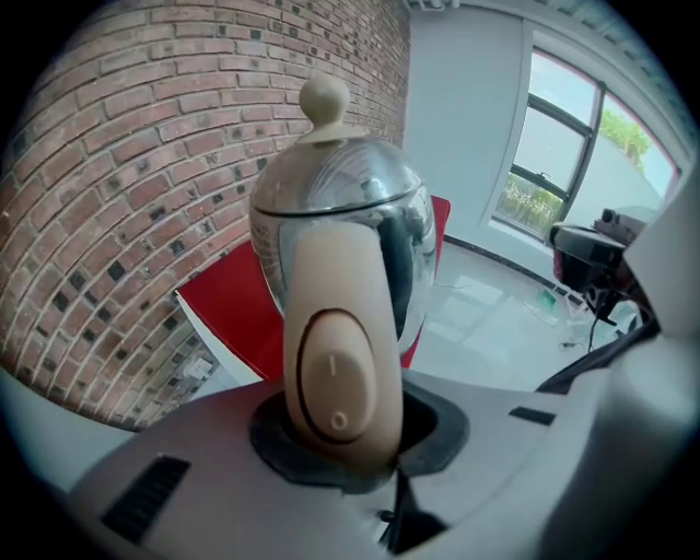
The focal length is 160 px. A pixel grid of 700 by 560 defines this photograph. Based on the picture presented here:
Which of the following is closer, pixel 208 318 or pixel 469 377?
pixel 208 318

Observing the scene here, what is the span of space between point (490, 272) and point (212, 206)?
232.0 centimetres

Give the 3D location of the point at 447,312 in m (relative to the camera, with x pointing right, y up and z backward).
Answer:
(0.824, -0.274, -1.283)

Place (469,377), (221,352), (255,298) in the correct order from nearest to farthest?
(221,352) < (255,298) < (469,377)

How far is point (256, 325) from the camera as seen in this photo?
1.016 feet

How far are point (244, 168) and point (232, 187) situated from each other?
7.3 cm

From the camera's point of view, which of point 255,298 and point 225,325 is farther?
point 255,298

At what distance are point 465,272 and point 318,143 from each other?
6.334ft

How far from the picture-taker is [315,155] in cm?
7.2

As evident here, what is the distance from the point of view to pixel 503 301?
131.1 centimetres

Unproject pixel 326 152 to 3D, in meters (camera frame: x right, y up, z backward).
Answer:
(-0.013, 0.065, -0.071)

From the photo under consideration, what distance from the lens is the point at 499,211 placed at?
135.4 cm

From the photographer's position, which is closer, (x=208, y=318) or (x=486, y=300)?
(x=208, y=318)

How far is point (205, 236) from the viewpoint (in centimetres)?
39.9

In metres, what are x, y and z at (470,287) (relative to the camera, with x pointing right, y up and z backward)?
(1.188, -0.068, -1.436)

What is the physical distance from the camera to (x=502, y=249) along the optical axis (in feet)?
5.002

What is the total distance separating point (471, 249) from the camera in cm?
174.1

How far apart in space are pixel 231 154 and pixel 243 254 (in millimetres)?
317

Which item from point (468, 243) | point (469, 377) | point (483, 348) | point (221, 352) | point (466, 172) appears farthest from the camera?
point (468, 243)

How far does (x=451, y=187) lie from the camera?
4.821 feet

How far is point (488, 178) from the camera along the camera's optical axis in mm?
1198

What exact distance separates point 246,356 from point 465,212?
213.5cm

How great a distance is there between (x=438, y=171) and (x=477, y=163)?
1.347ft
